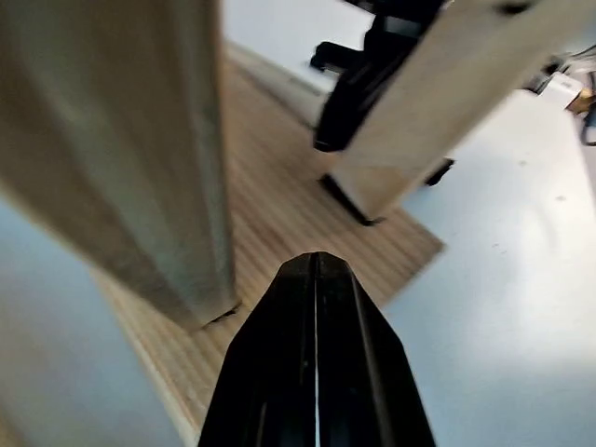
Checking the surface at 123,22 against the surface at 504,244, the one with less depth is the surface at 123,22.
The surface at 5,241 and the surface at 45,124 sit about 0.10 m from each other.
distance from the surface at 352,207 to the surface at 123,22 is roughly 0.15 m
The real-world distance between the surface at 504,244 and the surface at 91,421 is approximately 0.24 m.
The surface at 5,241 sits 0.11 m from the camera.
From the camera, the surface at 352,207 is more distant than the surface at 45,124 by 0.13 m.
